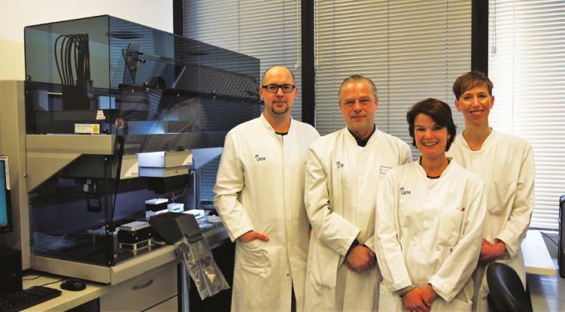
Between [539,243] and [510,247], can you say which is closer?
[510,247]

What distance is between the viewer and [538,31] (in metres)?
2.53

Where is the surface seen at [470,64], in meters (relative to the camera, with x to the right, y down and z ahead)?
(1.18, -0.57, 2.68)

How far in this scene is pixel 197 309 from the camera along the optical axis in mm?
2373

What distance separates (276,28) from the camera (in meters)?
3.15

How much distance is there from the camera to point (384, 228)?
1725 mm

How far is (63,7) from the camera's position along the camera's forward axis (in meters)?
2.37

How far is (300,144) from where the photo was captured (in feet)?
7.20

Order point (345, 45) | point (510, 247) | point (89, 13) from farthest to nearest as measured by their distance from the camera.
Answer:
1. point (345, 45)
2. point (89, 13)
3. point (510, 247)

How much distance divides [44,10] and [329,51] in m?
1.78

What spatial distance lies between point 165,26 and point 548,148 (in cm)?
271

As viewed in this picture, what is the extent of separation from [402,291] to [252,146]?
3.20ft

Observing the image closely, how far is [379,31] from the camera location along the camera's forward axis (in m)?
2.89

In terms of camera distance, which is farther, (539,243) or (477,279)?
(539,243)

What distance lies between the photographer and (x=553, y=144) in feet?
8.27

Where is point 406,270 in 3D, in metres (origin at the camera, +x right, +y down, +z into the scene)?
(0.48, 0.44, 1.64)

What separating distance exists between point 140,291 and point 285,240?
71 centimetres

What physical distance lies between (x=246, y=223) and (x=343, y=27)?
5.42ft

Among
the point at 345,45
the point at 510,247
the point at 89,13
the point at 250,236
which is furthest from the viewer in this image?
the point at 345,45

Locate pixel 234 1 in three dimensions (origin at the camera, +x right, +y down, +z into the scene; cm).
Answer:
(-37, -118, 327)

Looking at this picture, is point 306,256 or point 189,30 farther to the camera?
point 189,30

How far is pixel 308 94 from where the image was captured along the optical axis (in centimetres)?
306

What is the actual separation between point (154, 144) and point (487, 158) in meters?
1.48
